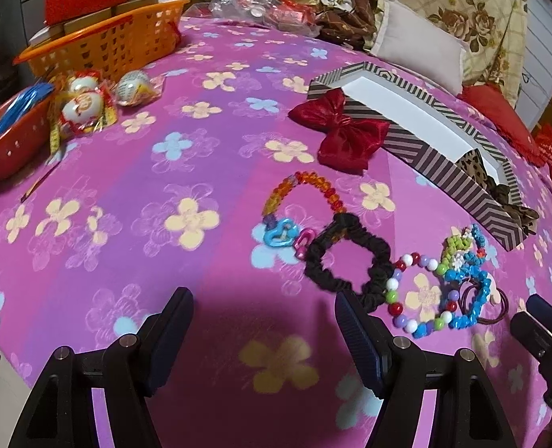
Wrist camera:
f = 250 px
nearest pick (the spot at pixel (252, 116), the black scrunchie at (347, 264))	The black scrunchie at (347, 264)
larger camera distance the spot at pixel (449, 177) or the spot at pixel (250, 40)	The spot at pixel (250, 40)
farther of the spot at pixel (245, 137) and the spot at pixel (204, 86)	The spot at pixel (204, 86)
Euclidean distance the spot at pixel (252, 116) to the black scrunchie at (347, 264)	7.3 inches
larger camera distance the spot at pixel (333, 92) or the spot at pixel (273, 271)	The spot at pixel (333, 92)
